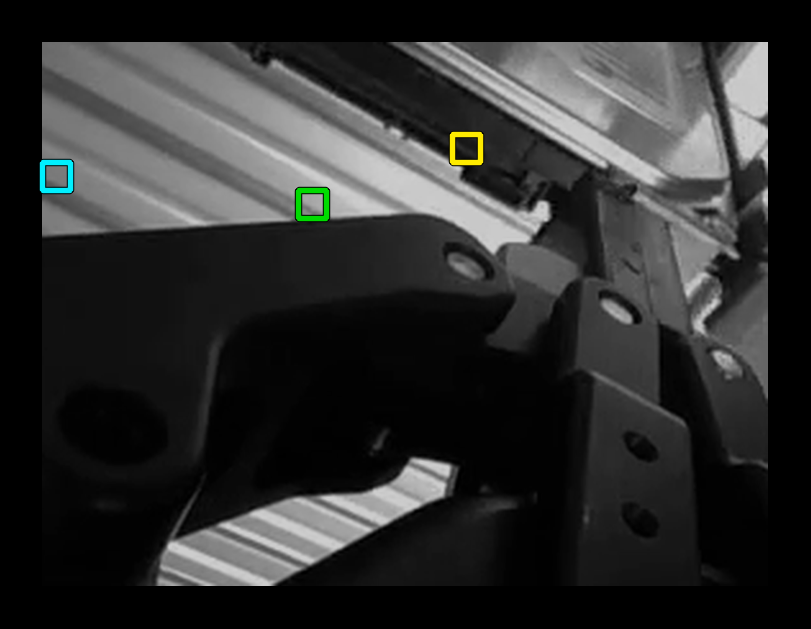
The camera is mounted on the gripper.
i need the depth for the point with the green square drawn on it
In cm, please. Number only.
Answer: 36.6
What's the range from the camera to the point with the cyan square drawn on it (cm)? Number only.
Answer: 37.3
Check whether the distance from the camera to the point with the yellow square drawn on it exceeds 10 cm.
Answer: yes
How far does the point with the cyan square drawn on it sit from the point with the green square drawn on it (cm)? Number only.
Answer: 8.8
